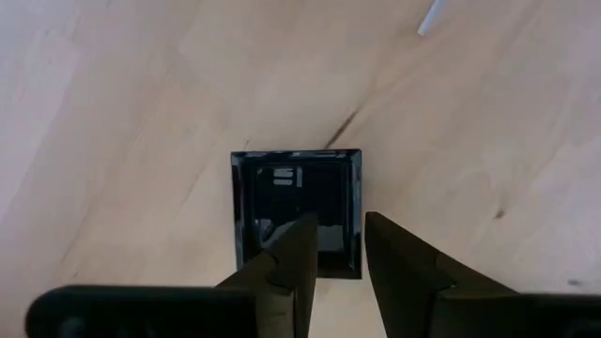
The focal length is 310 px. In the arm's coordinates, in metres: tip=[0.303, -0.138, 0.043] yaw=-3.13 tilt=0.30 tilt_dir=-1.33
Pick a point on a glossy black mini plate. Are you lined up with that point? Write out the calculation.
Glossy black mini plate: at (291, 183)
Going straight down, the gripper lands at: (329, 207)
Gap right in the picture: about -0.019 m
Gap up in the picture: about 0.011 m
Picture right, in the arm's axes = (cos(yaw), sin(yaw)) = (cos(-3.13), sin(-3.13)) = (-1.000, -0.012)
Picture up, in the arm's axes = (-sin(yaw), cos(yaw)) = (0.012, -1.000)
Move = gap right * picture right + gap up * picture up = -0.019 * (-1.000, -0.012) + 0.011 * (0.012, -1.000) = (0.019, -0.011) m
New position = tip + move = (0.303, -0.138) + (0.019, -0.011) = (0.322, -0.149) m
Distance to move = sqrt(0.019^2 + (-0.011)^2) = 0.022 m
Lined up (within 0.02 m)? 0.022 >= 0.02, so no
